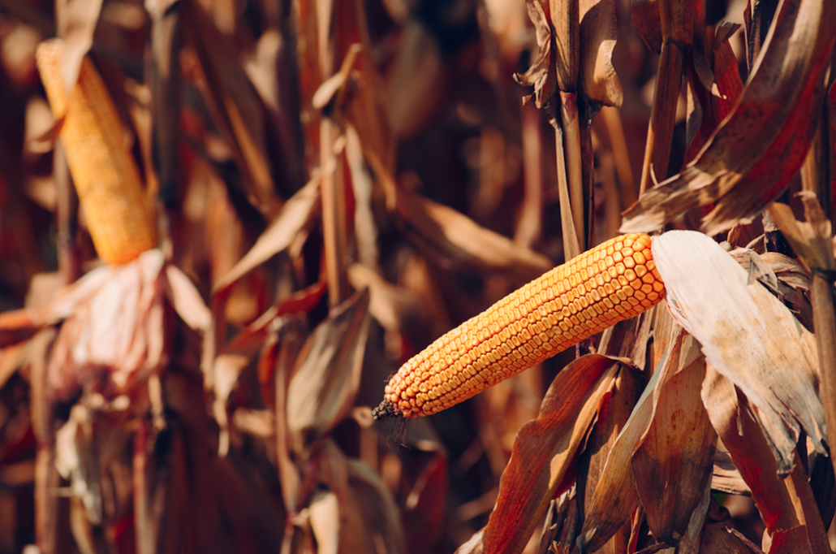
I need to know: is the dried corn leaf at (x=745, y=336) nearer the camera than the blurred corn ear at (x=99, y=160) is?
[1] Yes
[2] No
[1] Yes
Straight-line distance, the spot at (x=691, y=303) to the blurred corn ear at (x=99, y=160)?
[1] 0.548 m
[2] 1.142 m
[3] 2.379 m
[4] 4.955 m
[1] 0.548 m
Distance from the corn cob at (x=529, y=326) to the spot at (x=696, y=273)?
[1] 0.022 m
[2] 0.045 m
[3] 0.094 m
[3] 0.094 m
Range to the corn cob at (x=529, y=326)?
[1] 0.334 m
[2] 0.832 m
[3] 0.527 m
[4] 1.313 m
[3] 0.527 m
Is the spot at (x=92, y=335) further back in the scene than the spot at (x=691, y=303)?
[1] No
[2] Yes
[2] Yes
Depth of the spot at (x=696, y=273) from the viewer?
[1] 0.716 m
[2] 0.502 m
[2] 0.502 m
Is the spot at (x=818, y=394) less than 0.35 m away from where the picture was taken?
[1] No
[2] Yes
[1] No
